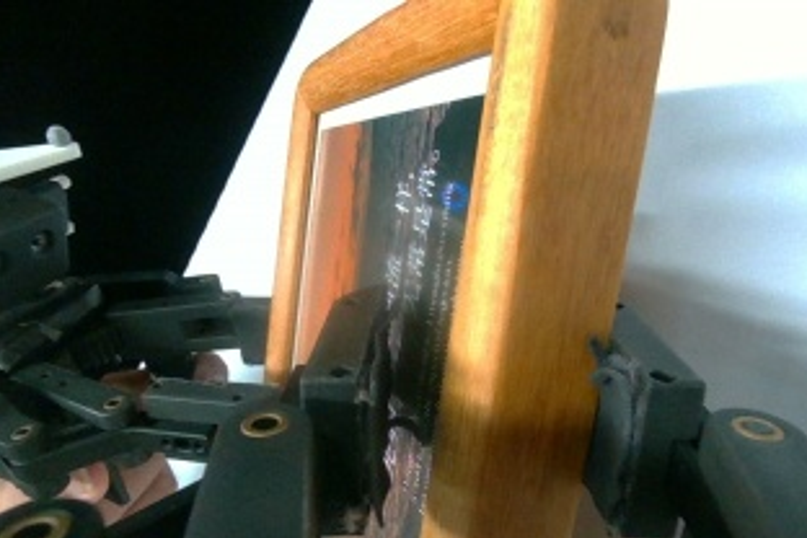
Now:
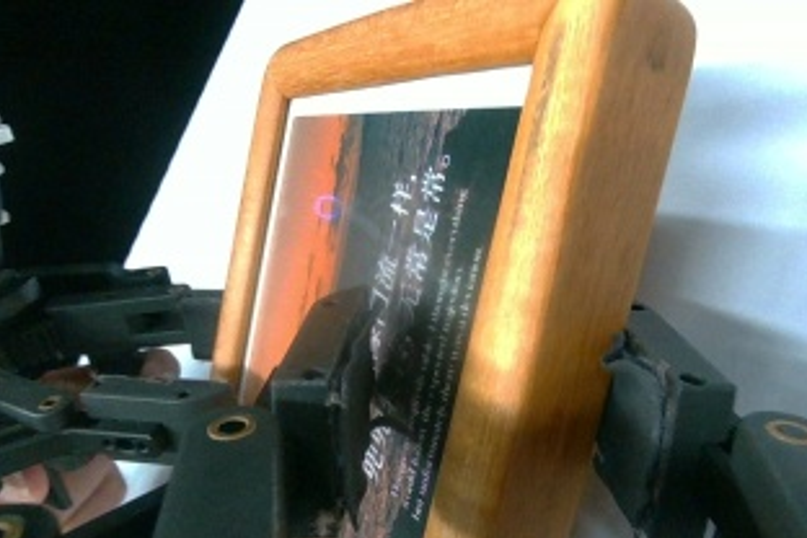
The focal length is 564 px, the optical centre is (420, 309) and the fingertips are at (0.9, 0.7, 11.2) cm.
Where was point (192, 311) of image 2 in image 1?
[242, 317]
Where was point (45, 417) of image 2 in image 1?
[109, 417]
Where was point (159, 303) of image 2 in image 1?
[211, 310]
